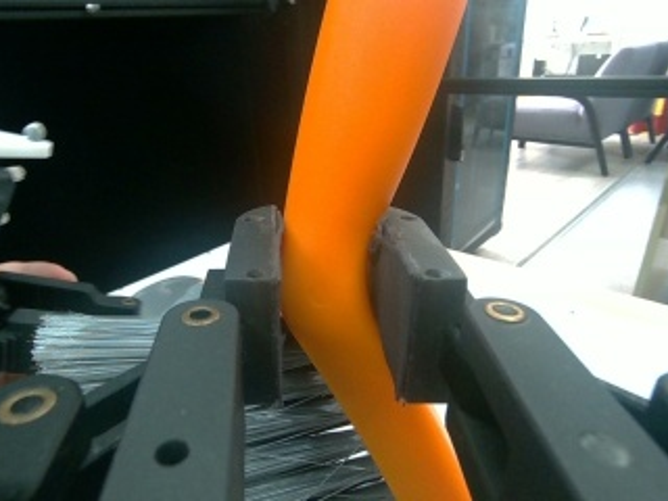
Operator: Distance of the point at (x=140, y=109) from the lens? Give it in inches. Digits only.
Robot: 43
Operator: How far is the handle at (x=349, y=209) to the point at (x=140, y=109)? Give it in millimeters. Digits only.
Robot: 1180
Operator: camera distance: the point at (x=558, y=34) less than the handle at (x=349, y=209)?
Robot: no
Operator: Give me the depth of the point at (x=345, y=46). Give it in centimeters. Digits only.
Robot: 8
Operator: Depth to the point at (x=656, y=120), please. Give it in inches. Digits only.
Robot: 140
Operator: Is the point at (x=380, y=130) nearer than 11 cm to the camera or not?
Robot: yes
